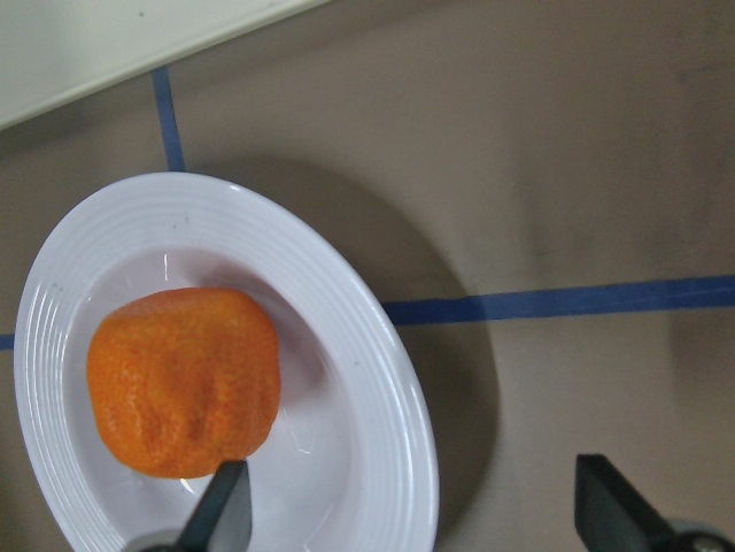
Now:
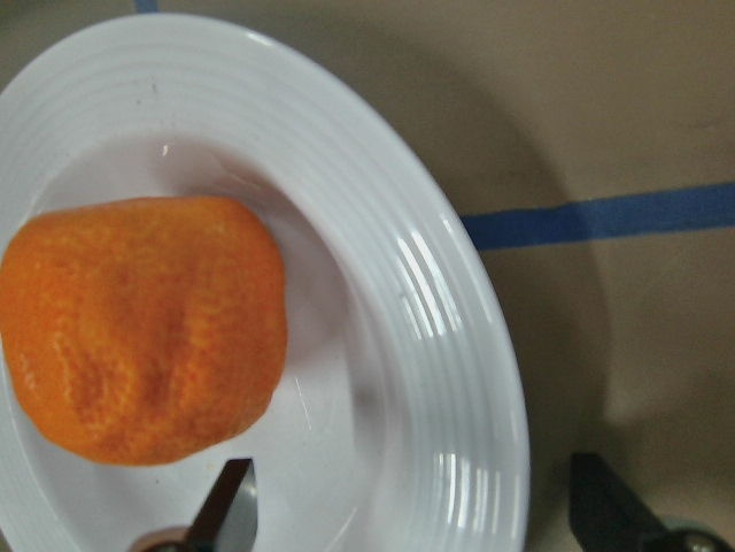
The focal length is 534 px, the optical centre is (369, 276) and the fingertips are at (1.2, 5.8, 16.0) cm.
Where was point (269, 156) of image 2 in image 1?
[266, 269]
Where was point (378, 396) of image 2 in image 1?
[344, 426]
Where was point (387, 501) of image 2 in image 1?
[352, 499]
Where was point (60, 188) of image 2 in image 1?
[112, 276]
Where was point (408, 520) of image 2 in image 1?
[365, 513]
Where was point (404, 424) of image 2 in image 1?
[361, 446]
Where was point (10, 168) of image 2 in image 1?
[73, 262]
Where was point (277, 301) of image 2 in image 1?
[273, 366]
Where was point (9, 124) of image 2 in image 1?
[73, 233]
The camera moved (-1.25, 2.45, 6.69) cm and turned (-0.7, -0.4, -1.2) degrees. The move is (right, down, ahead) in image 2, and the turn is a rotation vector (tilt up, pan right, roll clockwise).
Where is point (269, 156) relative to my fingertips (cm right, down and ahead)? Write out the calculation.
In image 1: (266, 269)
Lens distortion: small
With the camera's turn undone = (266, 269) rotated by (0.7, 0.4, 1.2) degrees = (270, 260)
Parallax in y = 260 - 156 = 104 px
Pixels from centre = 260 - 276 = -16 px
Depth = (focal length × move down - pixels from centre × move ahead) / parallax = (534 × 2.45 - (-16) × 6.69) / 104 = (1308.3 - (-107.04)) / 104 = 1415.34 / 104 = 13.6 cm
Right of the camera = (x - centre x) × depth / focal length = (269 - 369) × 13.6 / 534 = -2.5 cm
Down from the camera = (y - centre y) × depth / focal length = (156 - 276) × 13.6 / 534 = -3.1 cm
From the fingertips = (right, down, depth) - fingertips = (-2.5, -3.1, 13.6) - (1.2, 5.8, 16.0) = (-3.7, -8.9, -2.4) cm
If I closed now, would that point be between the fingertips? no
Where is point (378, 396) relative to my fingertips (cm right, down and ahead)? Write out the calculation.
In image 1: (344, 426)
Lens distortion: small
With the camera's turn undone = (344, 426) rotated by (0.7, 0.4, 1.2) degrees = (345, 418)
Parallax in x = 345 - 378 = -33 px
Pixels from centre = 345 - 369 = -24 px
Depth = (focal length × move right - pixels from centre × move ahead) / parallax = (534 × (-1.25) - (-24) × 6.69) / (-33) = (-667.5 - (-160.56)) / (-33) = -506.94 / (-33) = 15.4 cm
Right of the camera = (x - centre x) × depth / focal length = (378 - 369) × 15.4 / 534 = 0.3 cm
Down from the camera = (y - centre y) × depth / focal length = (396 - 276) × 15.4 / 534 = 3.5 cm
From the fingertips = (right, down, depth) - fingertips = (0.3, 3.5, 15.4) - (1.2, 5.8, 16.0) = (-0.9, -2.3, -0.6) cm
If I closed now, would that point be between the fingertips? no
